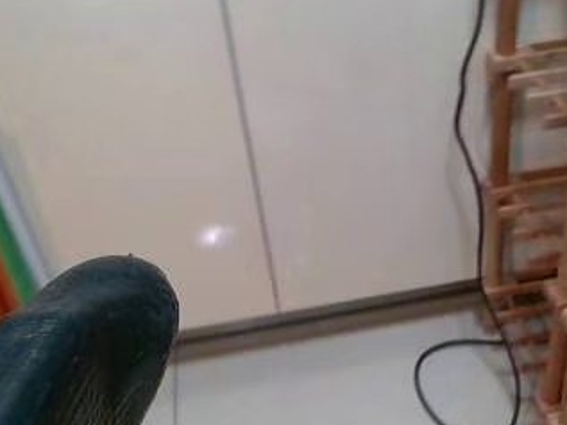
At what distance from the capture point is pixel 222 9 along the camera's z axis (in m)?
0.786

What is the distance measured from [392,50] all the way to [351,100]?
0.076 m

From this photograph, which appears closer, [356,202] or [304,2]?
[304,2]

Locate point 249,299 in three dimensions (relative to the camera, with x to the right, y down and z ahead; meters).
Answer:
(-0.046, 0.121, 1.026)

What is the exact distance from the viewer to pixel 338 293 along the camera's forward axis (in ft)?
3.403

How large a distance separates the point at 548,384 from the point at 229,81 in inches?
20.24

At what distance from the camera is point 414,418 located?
95.6cm

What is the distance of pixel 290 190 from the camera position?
924 millimetres

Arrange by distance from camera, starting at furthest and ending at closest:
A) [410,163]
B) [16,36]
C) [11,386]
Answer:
1. [410,163]
2. [16,36]
3. [11,386]

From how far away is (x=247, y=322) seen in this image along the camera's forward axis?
1.076 metres

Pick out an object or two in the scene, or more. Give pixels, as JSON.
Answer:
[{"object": "cabinet doors", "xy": [117, 63]}]

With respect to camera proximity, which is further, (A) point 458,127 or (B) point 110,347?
(A) point 458,127

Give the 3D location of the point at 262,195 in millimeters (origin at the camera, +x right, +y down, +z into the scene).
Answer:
(-26, -21, 926)

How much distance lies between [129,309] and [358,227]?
2.924ft

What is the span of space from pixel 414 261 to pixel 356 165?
190 mm

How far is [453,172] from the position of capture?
933mm

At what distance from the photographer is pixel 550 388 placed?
843 millimetres

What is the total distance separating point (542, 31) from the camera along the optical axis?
820 millimetres
